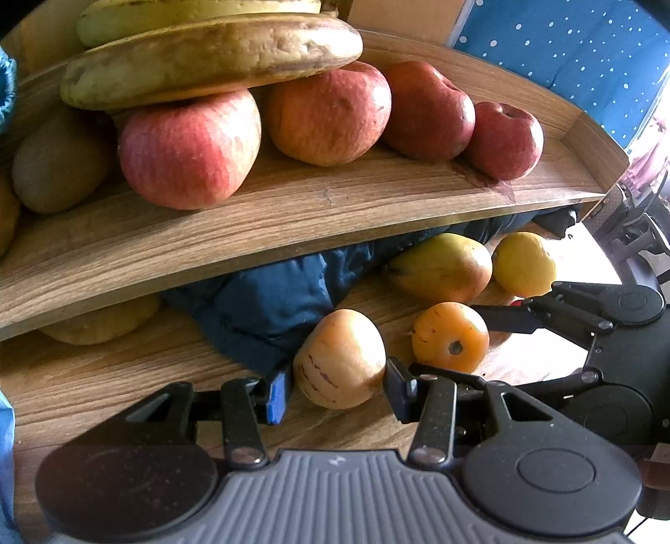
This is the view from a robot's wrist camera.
Prompt: From the camera, how far is the pale striped fruit at pixel x=339, y=357, in metres? Round it.
Response: 0.12

Prompt: How far back from the lens is the spot at x=582, y=198, in metres? Round it.
Response: 0.26

Prompt: How far away does the spot at x=281, y=493 sit from the point where this was shot, in metres? Round it.
Response: 0.05

Prompt: Would you say the spot at x=286, y=424 is behind the spot at x=388, y=339, depth-wise, from the camera's view?
Response: no

Prompt: how far away is the spot at x=252, y=42 from the camera in this shot
In metres, please. Round it.
Response: 0.07

